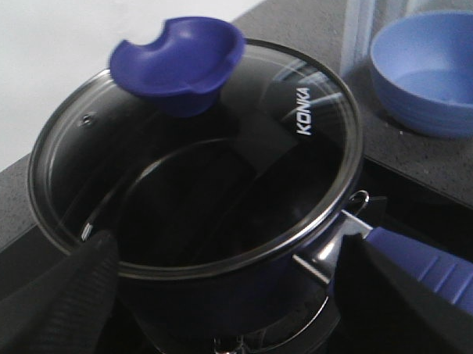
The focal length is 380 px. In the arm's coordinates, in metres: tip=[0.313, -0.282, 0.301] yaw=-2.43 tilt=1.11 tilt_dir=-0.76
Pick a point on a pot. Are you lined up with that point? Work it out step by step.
Pot: pixel (221, 194)
Spot straight below the gripper: (240, 297)
Gap right in the picture ≈ -0.008 m
Gap up in the picture ≈ 0.045 m
Picture right, in the arm's axes = (cos(yaw), sin(yaw)) = (cos(-2.43), sin(-2.43)) = (-0.757, -0.653)
Picture up, in the arm's axes = (-sin(yaw), cos(yaw)) = (0.653, -0.757)
Move = gap right × picture right + gap up × picture up = -0.008 × (-0.757, -0.653) + 0.045 × (0.653, -0.757) = (0.035, -0.029) m
Goal = tip + move = (0.313, -0.282) + (0.035, -0.029) = (0.348, -0.311) m
Length of the move = √(0.035² + (-0.029)²) = 0.045 m
Lined up (within 0.02 m)? 0.045 ≥ 0.02, so no
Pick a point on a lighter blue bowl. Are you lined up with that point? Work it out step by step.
Lighter blue bowl: pixel (424, 53)
Spot straight below the gripper: (240, 297)
Gap right in the picture ≈ 0.182 m
Gap up in the picture ≈ 0.297 m
Picture right, in the arm's axes = (cos(yaw), sin(yaw)) = (cos(-2.43), sin(-2.43)) = (-0.757, -0.653)
Picture up, in the arm's axes = (-sin(yaw), cos(yaw)) = (0.653, -0.757)
Move = gap right × picture right + gap up × picture up = 0.182 × (-0.757, -0.653) + 0.297 × (0.653, -0.757) = (0.056, -0.344) m
Goal = tip + move = (0.313, -0.282) + (0.056, -0.344) = (0.369, -0.626) m
Length of the move = √(0.056² + (-0.344)²) = 0.349 m
Lined up (within 0.02 m)? 0.349 ≥ 0.02, so no
